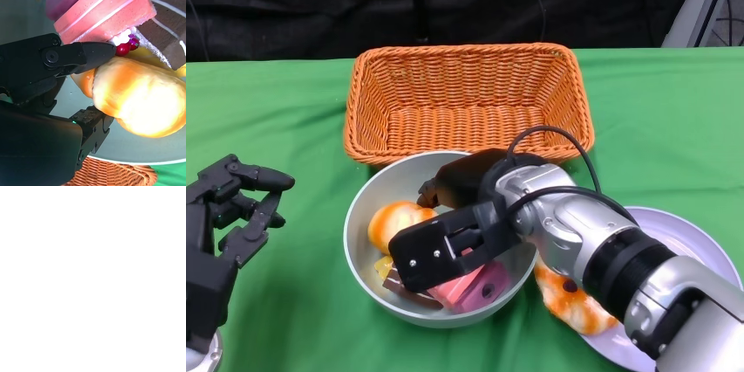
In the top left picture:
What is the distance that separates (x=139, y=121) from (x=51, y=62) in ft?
0.277

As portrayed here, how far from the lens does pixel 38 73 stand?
0.075m

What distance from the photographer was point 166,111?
0.116 m

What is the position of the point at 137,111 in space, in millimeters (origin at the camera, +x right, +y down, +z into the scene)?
(35, 15, 120)

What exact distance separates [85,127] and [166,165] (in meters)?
0.289

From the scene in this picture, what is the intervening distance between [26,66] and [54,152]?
4.3cm

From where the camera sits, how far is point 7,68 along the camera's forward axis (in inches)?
2.65

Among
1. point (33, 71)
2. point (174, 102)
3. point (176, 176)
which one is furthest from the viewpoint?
point (176, 176)

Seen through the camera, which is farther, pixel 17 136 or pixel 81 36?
pixel 81 36

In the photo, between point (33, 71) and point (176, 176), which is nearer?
point (33, 71)

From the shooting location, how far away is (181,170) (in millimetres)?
304

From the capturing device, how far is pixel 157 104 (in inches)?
4.54

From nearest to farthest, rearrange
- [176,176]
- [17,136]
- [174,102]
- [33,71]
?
[17,136], [33,71], [174,102], [176,176]

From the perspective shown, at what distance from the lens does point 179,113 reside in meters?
0.115

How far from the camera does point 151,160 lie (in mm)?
146

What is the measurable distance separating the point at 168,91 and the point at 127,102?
30 mm

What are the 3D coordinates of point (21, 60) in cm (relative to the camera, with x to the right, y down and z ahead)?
(-3.5, -1.6, 7.1)

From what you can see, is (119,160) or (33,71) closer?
(33,71)

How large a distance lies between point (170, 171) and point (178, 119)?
263 mm

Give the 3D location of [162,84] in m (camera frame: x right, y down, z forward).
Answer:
(0.051, -0.006, 0.112)

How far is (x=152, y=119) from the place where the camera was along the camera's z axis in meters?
0.120

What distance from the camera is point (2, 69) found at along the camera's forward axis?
66mm
